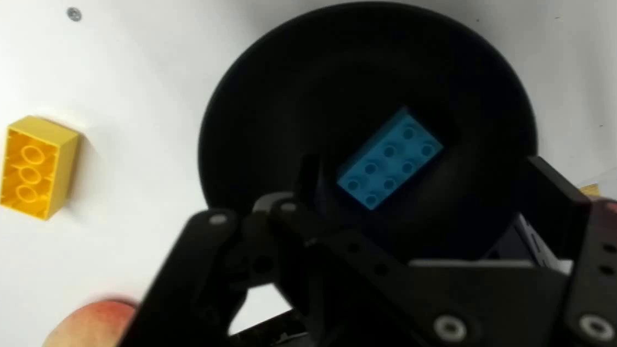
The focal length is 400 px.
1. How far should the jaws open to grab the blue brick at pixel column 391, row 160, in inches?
Roughly 1.3 inches.
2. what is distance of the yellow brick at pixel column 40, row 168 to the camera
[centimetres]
Roughly 25.5 centimetres.
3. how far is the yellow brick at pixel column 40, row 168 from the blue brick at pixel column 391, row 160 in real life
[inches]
Roughly 8.7 inches.
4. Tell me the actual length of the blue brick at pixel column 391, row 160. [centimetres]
Roughly 6.0 centimetres.
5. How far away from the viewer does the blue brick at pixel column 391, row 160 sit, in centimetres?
Roughly 23.1 centimetres.
